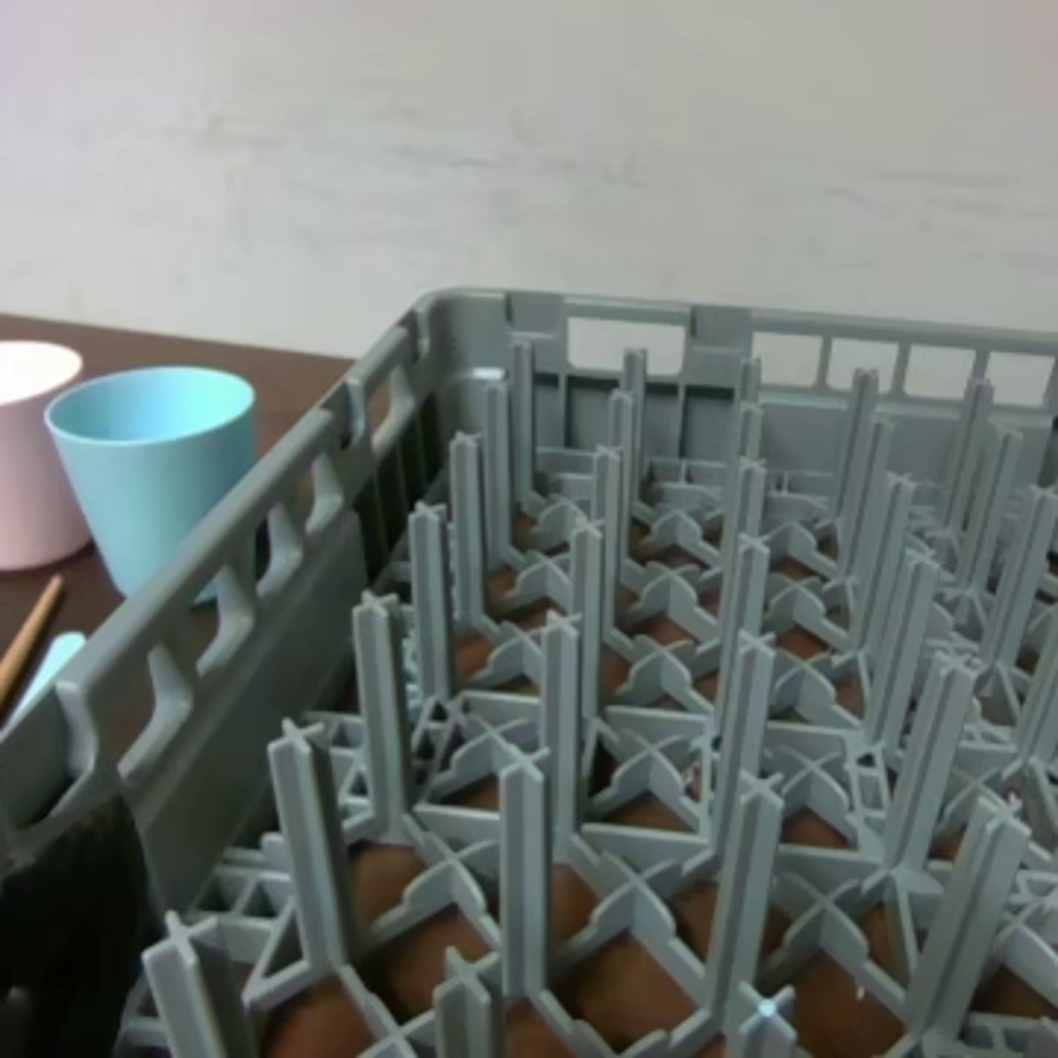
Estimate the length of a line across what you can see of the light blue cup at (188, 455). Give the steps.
Physical size ~ 6.9 cm
Opposite edges: (80, 499), (255, 429)
Size in the image = sqrt((255 - 80)**2 + (499 - 429)**2) = 188 px
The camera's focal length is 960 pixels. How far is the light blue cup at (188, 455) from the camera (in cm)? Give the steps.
Distance = focal length * physical size / size in the image = 960 * 6.9 / 188 = 35.2 cm
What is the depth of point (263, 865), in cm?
28.0
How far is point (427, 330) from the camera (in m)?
0.465
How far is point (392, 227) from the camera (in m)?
0.614
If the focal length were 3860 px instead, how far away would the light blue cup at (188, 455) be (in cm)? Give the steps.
Distance = focal length * physical size / size in the image = 3860 * 6.9 / 188 = 141.7 cm
